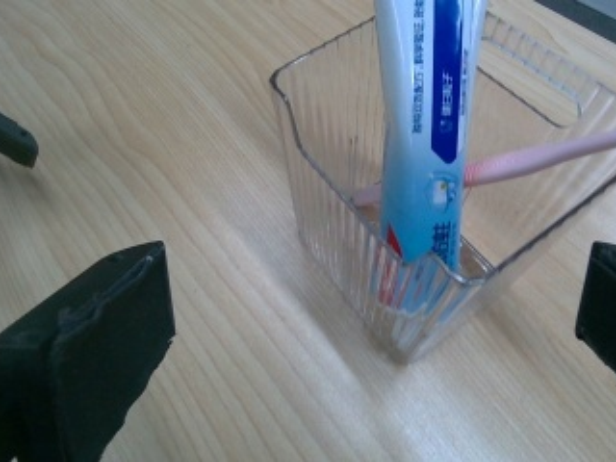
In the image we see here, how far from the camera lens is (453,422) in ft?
0.618

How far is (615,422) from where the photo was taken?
185mm

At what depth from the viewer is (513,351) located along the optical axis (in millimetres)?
205

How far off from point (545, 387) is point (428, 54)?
164mm

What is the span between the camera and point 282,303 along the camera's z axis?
0.224 meters

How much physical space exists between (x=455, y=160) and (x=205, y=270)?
0.479 feet

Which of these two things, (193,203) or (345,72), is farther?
(193,203)

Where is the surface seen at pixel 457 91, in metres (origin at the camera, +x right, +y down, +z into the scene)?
(0.055, -0.052, 0.152)

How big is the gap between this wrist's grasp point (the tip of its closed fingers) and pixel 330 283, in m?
0.119

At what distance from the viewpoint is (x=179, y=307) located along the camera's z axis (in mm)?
225

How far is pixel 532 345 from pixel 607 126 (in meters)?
0.115

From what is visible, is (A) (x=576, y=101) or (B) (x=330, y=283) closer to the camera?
(A) (x=576, y=101)

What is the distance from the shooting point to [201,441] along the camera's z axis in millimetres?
190

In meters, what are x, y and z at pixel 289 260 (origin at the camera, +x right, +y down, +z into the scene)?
(-0.010, 0.017, 0.237)

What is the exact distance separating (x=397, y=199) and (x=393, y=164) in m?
0.014

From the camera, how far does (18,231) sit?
25.4cm

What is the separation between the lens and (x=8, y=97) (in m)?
0.319

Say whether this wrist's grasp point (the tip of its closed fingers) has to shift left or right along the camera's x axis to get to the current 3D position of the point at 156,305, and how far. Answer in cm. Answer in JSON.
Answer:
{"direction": "left", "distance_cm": 4.6}

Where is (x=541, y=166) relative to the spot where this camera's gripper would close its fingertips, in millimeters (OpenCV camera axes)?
(74, -31, 44)

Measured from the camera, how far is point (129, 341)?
0.074 m

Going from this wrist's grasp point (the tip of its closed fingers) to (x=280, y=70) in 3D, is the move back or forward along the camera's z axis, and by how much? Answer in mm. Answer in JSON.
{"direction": "forward", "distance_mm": 47}

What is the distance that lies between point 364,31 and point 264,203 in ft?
0.395

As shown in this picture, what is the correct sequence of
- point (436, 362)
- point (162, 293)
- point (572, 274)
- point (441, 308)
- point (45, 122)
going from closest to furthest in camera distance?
1. point (162, 293)
2. point (441, 308)
3. point (436, 362)
4. point (572, 274)
5. point (45, 122)

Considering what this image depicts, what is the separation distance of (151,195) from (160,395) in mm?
122

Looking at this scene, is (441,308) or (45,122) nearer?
(441,308)

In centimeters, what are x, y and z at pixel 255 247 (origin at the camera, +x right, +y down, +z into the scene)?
(-3.0, 0.9, 24.3)

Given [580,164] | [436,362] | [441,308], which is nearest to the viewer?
[441,308]
